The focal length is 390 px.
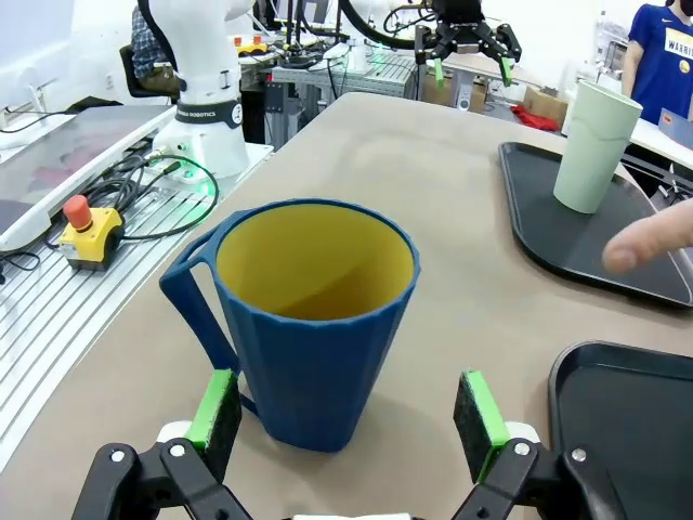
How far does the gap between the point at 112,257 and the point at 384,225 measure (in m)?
0.513

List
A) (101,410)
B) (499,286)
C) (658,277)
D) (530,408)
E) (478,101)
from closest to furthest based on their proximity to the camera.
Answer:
(101,410) → (530,408) → (499,286) → (658,277) → (478,101)

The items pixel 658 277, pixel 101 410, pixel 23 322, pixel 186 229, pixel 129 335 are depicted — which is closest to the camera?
pixel 101 410

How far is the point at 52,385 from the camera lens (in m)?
0.357

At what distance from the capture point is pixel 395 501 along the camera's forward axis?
7.08 inches

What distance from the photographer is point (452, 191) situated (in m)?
0.449

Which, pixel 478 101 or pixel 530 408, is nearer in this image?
pixel 530 408

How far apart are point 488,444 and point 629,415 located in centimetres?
21.5

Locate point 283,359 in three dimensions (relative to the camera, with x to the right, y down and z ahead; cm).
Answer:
(-2.3, 3.1, 13.2)

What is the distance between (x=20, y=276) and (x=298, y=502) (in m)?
0.613

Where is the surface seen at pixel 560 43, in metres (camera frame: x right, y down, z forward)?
(2.419, -2.564, 3.464)

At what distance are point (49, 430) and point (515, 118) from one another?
428.3 cm

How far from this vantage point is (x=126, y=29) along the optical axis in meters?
2.360

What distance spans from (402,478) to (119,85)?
11.061 ft

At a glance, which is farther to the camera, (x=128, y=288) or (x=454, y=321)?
(x=128, y=288)

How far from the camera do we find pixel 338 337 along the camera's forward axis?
4.75 inches

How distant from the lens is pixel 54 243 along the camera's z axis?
535mm

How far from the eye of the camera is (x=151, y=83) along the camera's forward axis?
1.876 meters

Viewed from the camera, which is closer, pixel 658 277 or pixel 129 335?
pixel 129 335

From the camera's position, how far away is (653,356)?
0.804 ft

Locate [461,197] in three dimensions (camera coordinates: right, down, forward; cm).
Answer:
(13.3, -8.3, 43.9)

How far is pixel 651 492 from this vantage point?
166mm

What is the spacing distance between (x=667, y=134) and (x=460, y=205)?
55.48 inches
